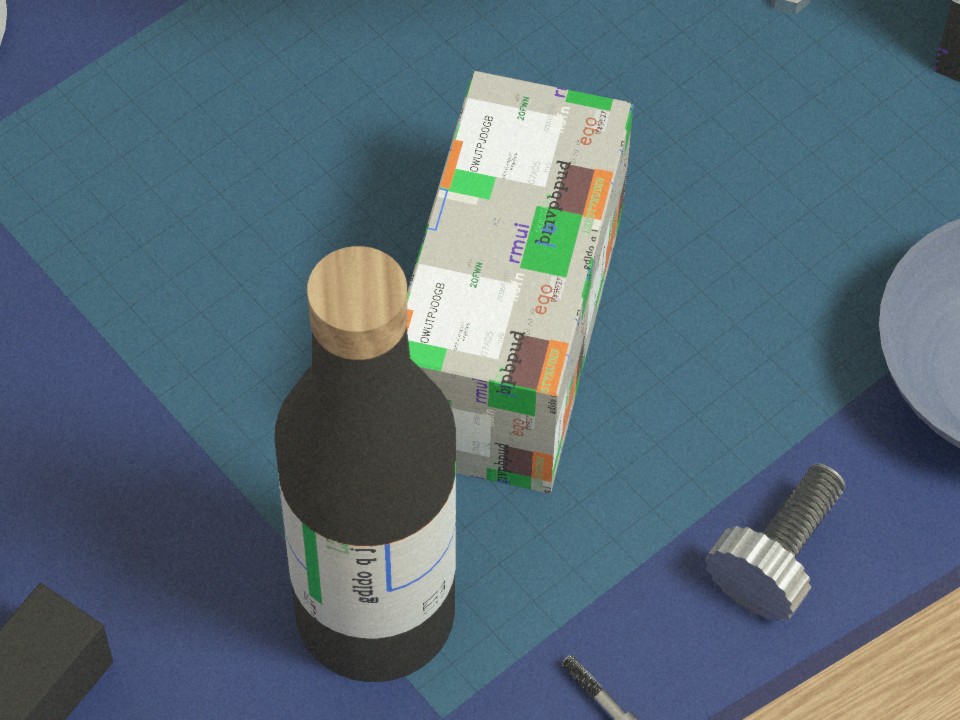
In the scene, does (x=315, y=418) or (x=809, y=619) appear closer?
(x=315, y=418)

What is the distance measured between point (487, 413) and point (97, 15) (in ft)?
0.917

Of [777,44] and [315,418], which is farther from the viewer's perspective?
[777,44]

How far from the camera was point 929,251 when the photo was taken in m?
1.071

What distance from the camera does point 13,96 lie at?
1143mm

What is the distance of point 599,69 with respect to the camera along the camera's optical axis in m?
1.152

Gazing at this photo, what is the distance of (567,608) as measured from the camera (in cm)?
103.0

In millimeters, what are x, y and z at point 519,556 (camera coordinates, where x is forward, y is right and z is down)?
(1041, 15, 74)

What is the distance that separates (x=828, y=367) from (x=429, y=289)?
0.575 feet

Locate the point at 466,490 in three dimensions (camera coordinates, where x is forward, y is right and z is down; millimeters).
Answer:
(1054, -5, 50)

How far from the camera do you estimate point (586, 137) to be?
1.040m

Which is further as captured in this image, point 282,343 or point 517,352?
point 282,343

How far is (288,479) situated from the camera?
0.901m

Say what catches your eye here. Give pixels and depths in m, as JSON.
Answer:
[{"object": "bolt", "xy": [773, 551], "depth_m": 1.001}, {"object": "box", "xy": [518, 268], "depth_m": 1.011}]

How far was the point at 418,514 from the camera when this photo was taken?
0.907m

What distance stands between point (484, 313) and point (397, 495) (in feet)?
0.422

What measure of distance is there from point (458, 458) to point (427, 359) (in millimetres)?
67

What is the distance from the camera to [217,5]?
116.7cm
